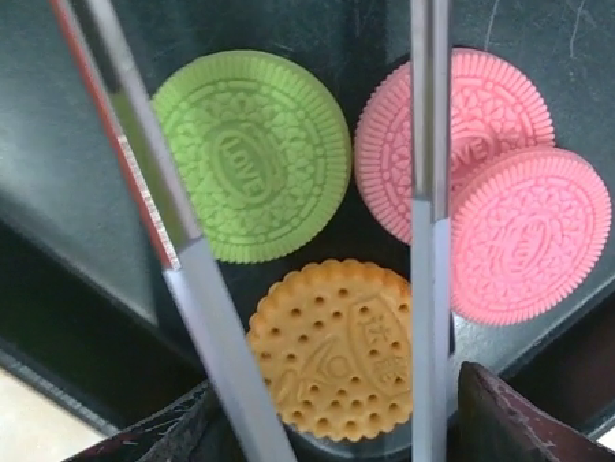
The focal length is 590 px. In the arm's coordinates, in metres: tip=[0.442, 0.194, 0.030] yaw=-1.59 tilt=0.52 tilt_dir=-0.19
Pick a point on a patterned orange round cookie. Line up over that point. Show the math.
Patterned orange round cookie: pixel (331, 323)
Where the gripper would land: (353, 375)
Gap right in the image ≈ -0.005 m
Gap up in the image ≈ 0.017 m
Image right, in the arm's axes = (cos(yaw), sin(yaw)) = (cos(-1.59), sin(-1.59)) = (-0.019, -1.000)
Image up, in the arm's axes = (-sin(yaw), cos(yaw)) = (1.000, -0.019)
Move = gap right · image right + gap up · image up = -0.005 · (-0.019, -1.000) + 0.017 · (1.000, -0.019) = (0.017, 0.005) m
Goal = tip + move = (0.442, 0.194) + (0.017, 0.005) = (0.459, 0.199) m
Length of the move = √(0.017² + 0.005²) = 0.018 m
Lined up already (within 0.02 m)? 0.018 < 0.02, so yes
